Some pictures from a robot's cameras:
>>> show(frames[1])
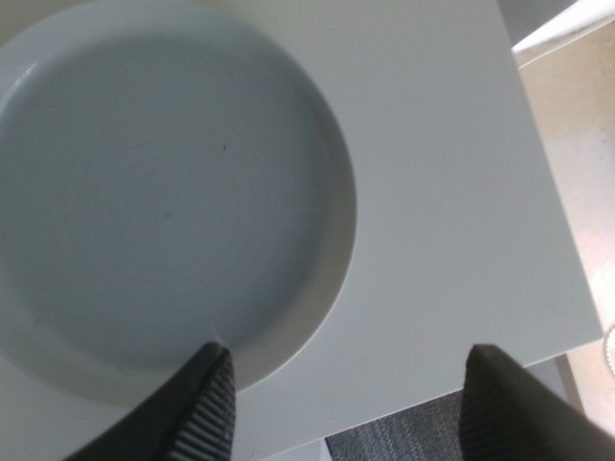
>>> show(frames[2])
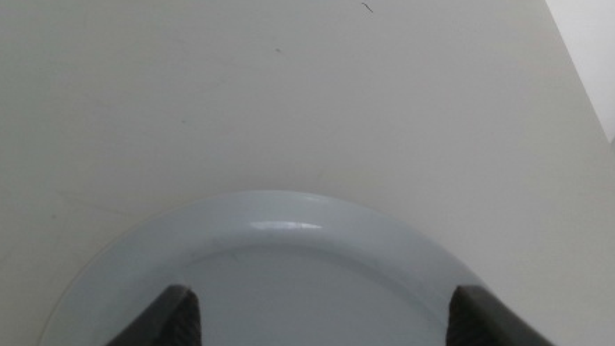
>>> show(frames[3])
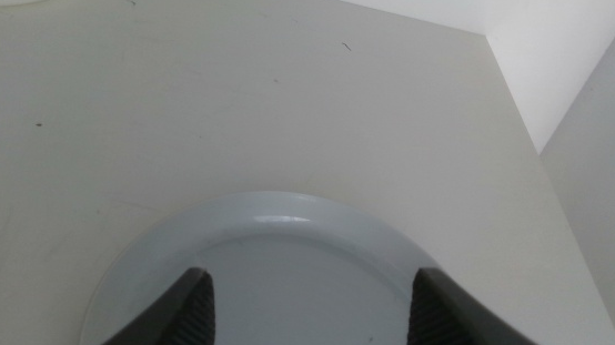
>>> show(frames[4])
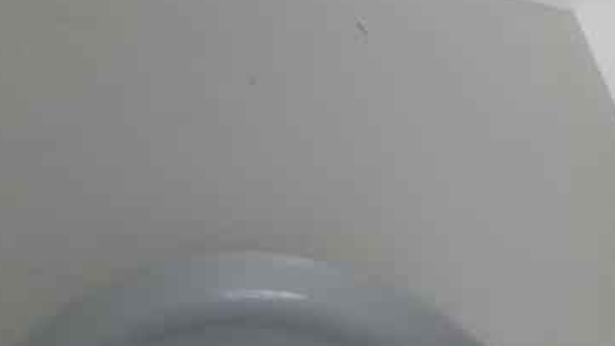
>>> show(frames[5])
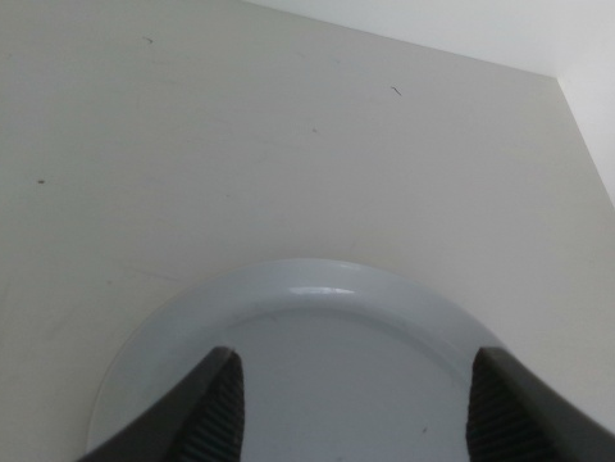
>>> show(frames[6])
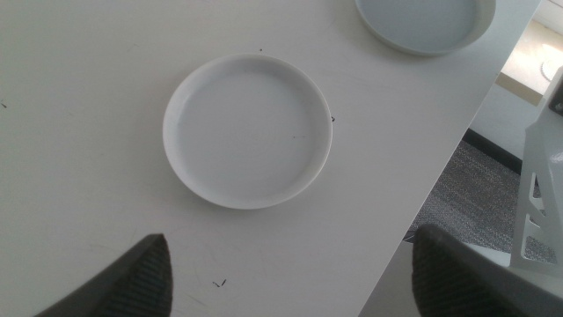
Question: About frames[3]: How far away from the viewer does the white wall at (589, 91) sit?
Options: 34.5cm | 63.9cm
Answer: 63.9cm

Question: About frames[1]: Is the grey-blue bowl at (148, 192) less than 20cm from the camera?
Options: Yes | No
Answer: No

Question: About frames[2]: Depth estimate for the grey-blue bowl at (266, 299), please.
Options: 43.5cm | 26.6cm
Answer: 26.6cm

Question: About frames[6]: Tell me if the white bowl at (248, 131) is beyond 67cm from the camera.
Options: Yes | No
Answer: No

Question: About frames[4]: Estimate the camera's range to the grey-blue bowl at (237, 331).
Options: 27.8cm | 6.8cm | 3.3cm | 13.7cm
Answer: 27.8cm

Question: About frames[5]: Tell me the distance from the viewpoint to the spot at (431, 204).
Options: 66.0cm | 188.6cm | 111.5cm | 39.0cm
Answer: 39.0cm

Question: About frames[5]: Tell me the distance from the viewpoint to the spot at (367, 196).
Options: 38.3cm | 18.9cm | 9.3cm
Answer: 38.3cm

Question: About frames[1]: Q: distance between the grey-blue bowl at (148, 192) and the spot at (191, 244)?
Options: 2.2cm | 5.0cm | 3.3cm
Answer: 3.3cm

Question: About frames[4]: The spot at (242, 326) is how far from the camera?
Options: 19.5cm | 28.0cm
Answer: 28.0cm

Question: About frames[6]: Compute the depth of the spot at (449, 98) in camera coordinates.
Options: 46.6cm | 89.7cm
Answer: 46.6cm

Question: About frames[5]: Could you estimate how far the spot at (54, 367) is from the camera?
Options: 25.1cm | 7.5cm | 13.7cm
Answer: 25.1cm

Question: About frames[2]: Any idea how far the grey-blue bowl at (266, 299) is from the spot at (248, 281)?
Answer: 1.2cm

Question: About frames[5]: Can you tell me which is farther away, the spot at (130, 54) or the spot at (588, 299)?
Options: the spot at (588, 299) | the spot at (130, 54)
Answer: the spot at (130, 54)

